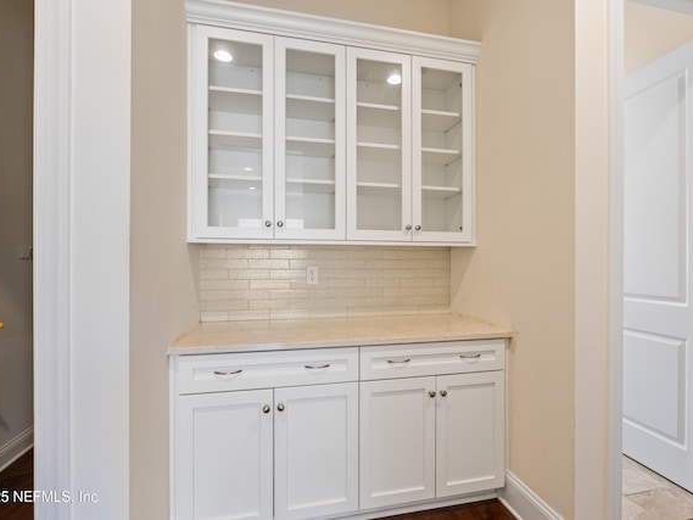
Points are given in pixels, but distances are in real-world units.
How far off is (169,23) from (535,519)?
271 centimetres

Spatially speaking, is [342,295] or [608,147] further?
[342,295]

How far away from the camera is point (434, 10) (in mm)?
2273

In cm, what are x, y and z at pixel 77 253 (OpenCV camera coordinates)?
(-76, -2, 94)

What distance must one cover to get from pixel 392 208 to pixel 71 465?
1.69 meters

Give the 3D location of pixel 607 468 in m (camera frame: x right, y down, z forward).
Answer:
(1.00, 0.80, 1.23)

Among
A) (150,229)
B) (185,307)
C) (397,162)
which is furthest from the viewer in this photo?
(397,162)

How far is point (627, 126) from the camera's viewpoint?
80.0 inches

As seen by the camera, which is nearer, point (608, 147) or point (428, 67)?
point (608, 147)

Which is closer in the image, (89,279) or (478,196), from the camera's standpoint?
(89,279)

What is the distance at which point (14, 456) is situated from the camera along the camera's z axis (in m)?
2.03

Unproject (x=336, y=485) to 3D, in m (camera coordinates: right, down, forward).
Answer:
(-0.04, 1.05, 1.52)

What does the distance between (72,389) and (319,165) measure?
1.44 m

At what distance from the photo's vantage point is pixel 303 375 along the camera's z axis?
58.8 inches

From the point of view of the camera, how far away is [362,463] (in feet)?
5.07

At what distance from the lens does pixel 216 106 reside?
1752 millimetres

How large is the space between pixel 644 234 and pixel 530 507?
1.69 meters

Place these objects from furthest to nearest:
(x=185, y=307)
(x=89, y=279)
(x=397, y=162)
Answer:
(x=397, y=162) → (x=185, y=307) → (x=89, y=279)

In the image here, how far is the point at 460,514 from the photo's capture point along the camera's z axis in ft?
5.32

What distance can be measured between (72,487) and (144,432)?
207 mm

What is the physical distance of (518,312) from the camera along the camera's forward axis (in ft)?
5.32

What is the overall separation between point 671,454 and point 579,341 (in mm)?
1306

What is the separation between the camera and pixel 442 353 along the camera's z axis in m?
1.63
